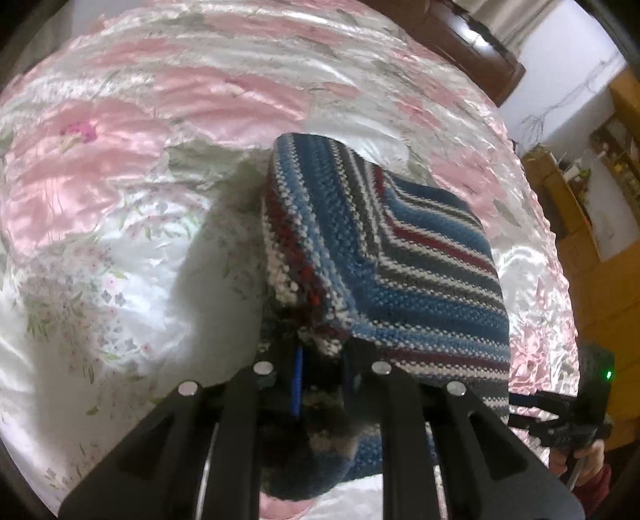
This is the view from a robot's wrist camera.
Are the camera and pixel (132, 387) separated by more than 9 in?
No
For this image, determine the depth of pixel (377, 92). Tell me briefly.
Its depth is about 16.8 in.
Depth difference? pixel (209, 135) vs. pixel (177, 266). Tell me briefly.
Approximately 2.1 in.
is pixel (495, 249) further away than 30 in from cam
No
